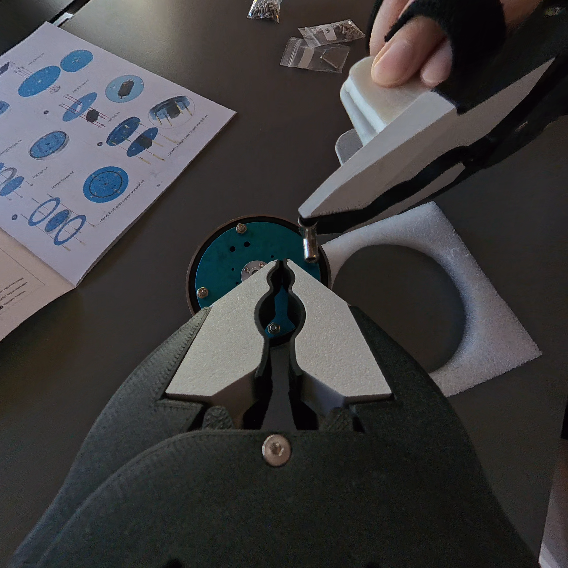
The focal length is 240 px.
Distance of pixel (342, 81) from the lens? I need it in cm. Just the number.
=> 23.7
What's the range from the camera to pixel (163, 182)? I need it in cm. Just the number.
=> 21.0
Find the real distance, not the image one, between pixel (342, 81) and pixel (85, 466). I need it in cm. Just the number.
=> 32.1
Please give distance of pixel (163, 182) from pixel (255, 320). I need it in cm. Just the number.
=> 18.5
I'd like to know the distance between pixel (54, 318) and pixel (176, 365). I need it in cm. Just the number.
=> 17.3
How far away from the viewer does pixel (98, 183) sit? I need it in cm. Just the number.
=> 21.2
